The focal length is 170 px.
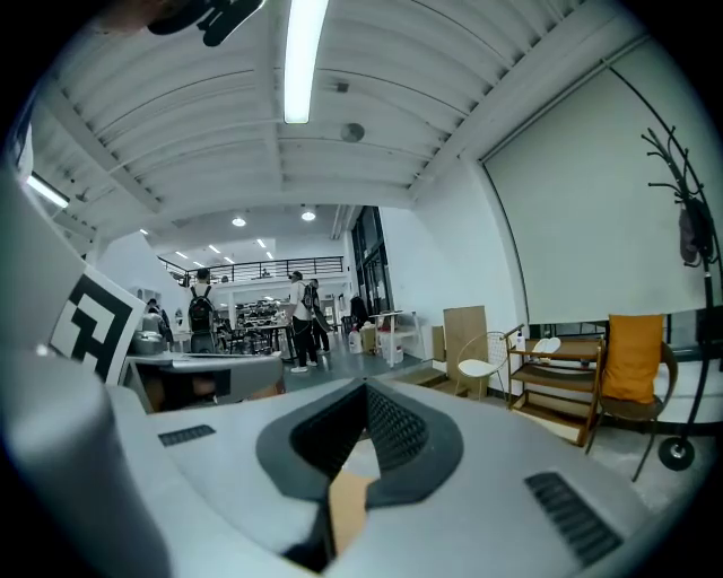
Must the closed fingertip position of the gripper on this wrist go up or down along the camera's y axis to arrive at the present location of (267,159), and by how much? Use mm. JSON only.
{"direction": "up", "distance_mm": 1557}

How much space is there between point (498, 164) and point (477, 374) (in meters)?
2.113

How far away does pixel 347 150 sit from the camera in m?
1.639

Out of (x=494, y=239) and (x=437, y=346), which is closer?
(x=494, y=239)

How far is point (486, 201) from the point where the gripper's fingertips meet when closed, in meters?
2.015

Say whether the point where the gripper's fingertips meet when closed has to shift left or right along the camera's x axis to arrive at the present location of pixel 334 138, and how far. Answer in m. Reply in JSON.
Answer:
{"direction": "left", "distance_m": 0.296}

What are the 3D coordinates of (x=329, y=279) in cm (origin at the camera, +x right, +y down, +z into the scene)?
(-104.0, -40.5, 516.0)

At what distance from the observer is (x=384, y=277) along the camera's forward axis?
14.859 feet

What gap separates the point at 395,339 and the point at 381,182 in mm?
2315

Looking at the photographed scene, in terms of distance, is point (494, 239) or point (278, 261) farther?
point (278, 261)

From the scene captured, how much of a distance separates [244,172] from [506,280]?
3049 mm

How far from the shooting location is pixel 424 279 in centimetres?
250.1

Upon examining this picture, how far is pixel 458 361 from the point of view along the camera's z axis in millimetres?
1729

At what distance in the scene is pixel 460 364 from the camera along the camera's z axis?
4.807ft

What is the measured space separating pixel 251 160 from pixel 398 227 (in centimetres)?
253.1

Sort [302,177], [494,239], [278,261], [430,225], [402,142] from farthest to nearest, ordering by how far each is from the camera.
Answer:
[278,261]
[430,225]
[302,177]
[402,142]
[494,239]

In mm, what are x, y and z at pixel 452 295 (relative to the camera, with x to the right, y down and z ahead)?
(1104, 32, 1983)

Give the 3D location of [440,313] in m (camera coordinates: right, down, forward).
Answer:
(1.043, 0.281, 2.207)

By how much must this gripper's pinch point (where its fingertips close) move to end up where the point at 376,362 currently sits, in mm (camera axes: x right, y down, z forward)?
(217, 1051, 2462)

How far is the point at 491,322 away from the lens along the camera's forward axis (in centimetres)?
146.2

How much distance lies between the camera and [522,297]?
4.141ft

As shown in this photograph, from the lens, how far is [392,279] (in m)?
3.491

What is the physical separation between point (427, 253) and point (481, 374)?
1734 millimetres

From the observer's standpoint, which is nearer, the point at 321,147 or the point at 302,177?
the point at 321,147

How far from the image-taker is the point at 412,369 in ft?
7.074

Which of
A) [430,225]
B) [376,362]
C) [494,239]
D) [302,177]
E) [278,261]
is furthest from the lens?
[278,261]

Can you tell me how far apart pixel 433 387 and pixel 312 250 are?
15.682 feet
